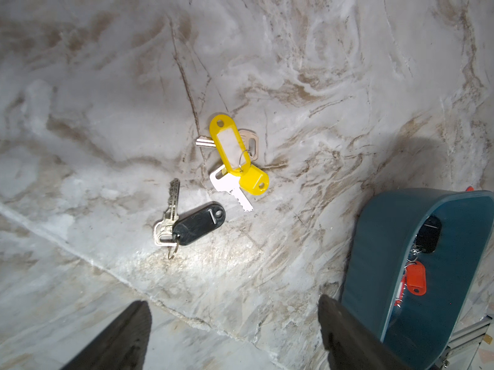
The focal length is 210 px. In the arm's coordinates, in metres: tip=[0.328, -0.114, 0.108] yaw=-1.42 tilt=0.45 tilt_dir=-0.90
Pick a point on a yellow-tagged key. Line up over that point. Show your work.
Yellow-tagged key: at (224, 134)
Going straight down, the gripper lands at: (194, 229)
Error right in the image ≈ 0.027 m
Error up in the image ≈ 0.074 m
Image right, in the arm's axes = (cos(yaw), sin(yaw)) = (cos(-1.42), sin(-1.42)) = (0.150, -0.989)
Image up, in the arm's axes = (-sin(yaw), cos(yaw)) = (0.989, 0.150)
Move = error right · image right + error up · image up = 0.027 · (0.150, -0.989) + 0.074 · (0.989, 0.150) = (0.077, -0.016) m
Goal = tip + move = (0.328, -0.114) + (0.077, -0.016) = (0.405, -0.130) m
Length of the move = √(0.077² + (-0.016)²) = 0.079 m
Lined up before the move (within 0.02 m)? 0.079 ≥ 0.02, so no
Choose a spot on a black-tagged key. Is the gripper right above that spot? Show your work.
Black-tagged key: at (204, 220)
Going straight down, the gripper lands at: (194, 229)
Error right in the image ≈ 0.009 m
Error up in the image ≈ 0.007 m
Image right, in the arm's axes = (cos(yaw), sin(yaw)) = (cos(-1.42), sin(-1.42)) = (0.150, -0.989)
Image up, in the arm's axes = (-sin(yaw), cos(yaw)) = (0.989, 0.150)
Move = error right · image right + error up · image up = 0.009 · (0.150, -0.989) + 0.007 · (0.989, 0.150) = (0.008, -0.008) m
Goal = tip + move = (0.328, -0.114) + (0.008, -0.008) = (0.336, -0.122) m
Length of the move = √(0.008² + (-0.008)²) = 0.011 m
Lined up (within 0.02 m)? 0.011 < 0.02, so yes
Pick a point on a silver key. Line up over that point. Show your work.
Silver key: at (224, 184)
Going straight down, the gripper lands at: (194, 229)
Error right in the image ≈ 0.028 m
Error up in the image ≈ 0.034 m
Image right, in the arm's axes = (cos(yaw), sin(yaw)) = (cos(-1.42), sin(-1.42)) = (0.150, -0.989)
Image up, in the arm's axes = (-sin(yaw), cos(yaw)) = (0.989, 0.150)
Move = error right · image right + error up · image up = 0.028 · (0.150, -0.989) + 0.034 · (0.989, 0.150) = (0.038, -0.023) m
Goal = tip + move = (0.328, -0.114) + (0.038, -0.023) = (0.366, -0.137) m
Length of the move = √(0.038² + (-0.023)²) = 0.044 m
Lined up before the move (within 0.02 m)? 0.044 ≥ 0.02, so no
